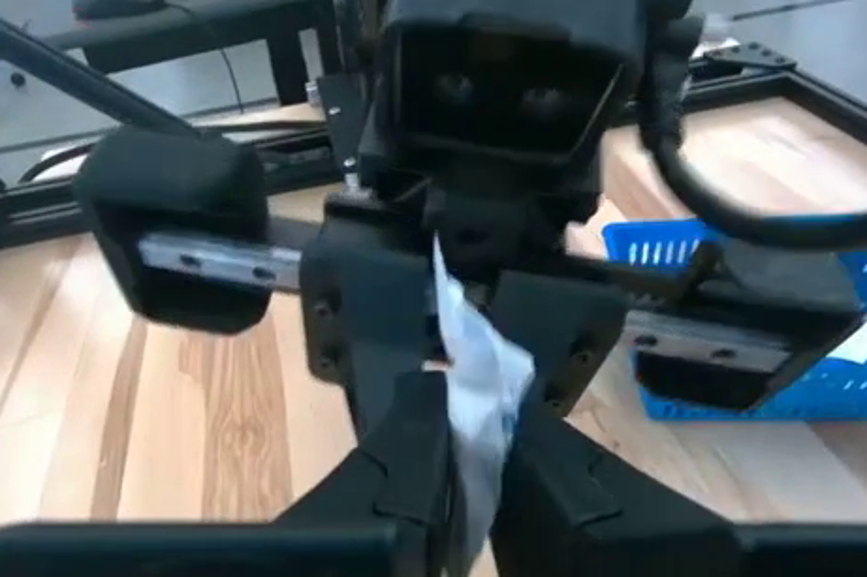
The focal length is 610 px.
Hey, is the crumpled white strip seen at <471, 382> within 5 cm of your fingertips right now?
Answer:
Yep
